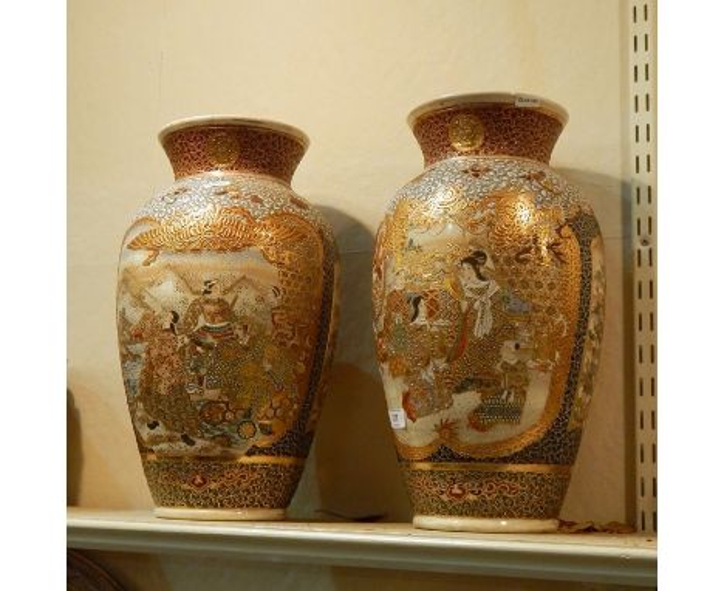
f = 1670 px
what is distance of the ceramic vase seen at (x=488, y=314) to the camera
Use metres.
1.43 meters
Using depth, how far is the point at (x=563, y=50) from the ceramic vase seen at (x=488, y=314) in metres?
0.35 meters
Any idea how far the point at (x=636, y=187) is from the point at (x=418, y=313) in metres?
0.28 meters
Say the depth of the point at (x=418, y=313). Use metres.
1.46 meters
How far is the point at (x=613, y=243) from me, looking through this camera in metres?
1.60 meters
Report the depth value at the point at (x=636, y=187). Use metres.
1.59 meters
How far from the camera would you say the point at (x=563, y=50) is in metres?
1.65 meters
